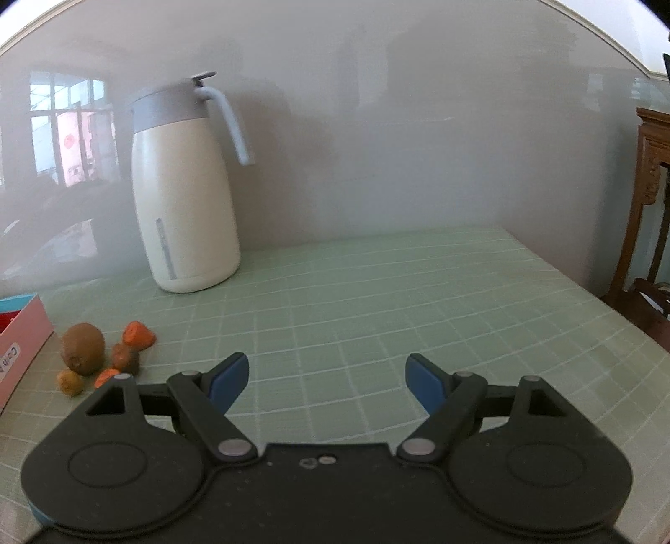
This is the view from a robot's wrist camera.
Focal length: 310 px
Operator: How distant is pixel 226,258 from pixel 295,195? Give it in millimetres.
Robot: About 152 mm
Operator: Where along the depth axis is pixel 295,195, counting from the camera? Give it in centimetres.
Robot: About 46.0 cm
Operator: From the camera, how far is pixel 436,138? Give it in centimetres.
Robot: About 44.9 cm
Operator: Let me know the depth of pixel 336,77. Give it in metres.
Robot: About 0.388 m
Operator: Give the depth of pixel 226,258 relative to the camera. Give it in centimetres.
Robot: About 38.0 cm
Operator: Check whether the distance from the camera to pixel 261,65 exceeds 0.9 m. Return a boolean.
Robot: False
